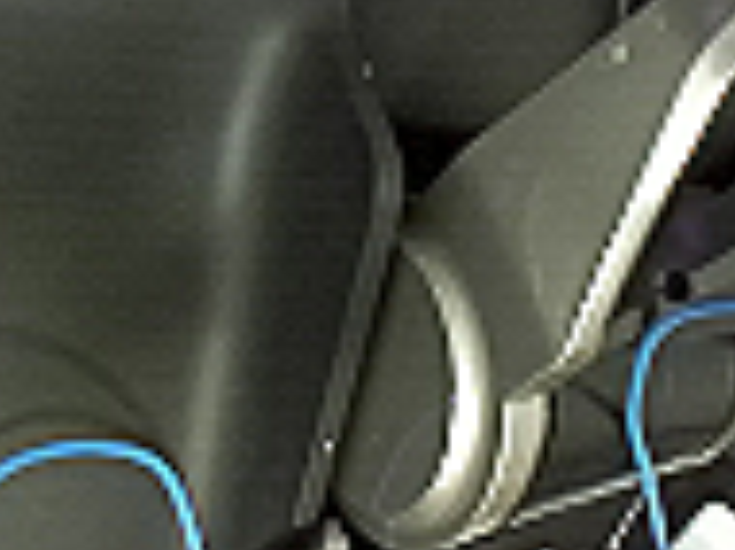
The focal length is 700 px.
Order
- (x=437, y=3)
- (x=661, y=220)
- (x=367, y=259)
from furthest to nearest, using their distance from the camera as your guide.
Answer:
1. (x=437, y=3)
2. (x=367, y=259)
3. (x=661, y=220)

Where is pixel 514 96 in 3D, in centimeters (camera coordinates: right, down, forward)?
(7.0, -8.4, 32.6)

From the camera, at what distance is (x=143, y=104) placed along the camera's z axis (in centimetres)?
20.9

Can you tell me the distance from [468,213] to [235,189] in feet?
0.249

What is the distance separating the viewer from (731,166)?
0.187m

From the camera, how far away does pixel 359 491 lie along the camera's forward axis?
0.801 feet

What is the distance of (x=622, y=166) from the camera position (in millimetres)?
185

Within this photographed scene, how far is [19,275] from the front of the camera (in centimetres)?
20.3

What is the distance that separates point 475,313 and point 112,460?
0.127 metres

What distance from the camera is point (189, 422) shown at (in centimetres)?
24.4

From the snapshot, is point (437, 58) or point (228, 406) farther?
point (437, 58)

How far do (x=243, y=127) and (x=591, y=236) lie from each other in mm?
114

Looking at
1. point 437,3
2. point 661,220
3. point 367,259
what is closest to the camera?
point 661,220

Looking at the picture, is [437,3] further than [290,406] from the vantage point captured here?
Yes

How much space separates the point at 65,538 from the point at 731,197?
225 mm

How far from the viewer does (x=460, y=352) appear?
0.206 meters

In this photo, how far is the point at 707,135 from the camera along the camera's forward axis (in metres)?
0.185

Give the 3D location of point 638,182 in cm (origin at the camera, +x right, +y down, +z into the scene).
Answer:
(7.3, -2.5, 18.2)

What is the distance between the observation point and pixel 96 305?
21.8 centimetres

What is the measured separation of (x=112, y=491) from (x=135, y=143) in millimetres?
114

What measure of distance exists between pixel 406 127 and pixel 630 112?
12.6 centimetres

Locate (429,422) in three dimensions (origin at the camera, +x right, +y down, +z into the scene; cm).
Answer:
(2.0, 4.6, 21.6)

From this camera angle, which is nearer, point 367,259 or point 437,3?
point 367,259
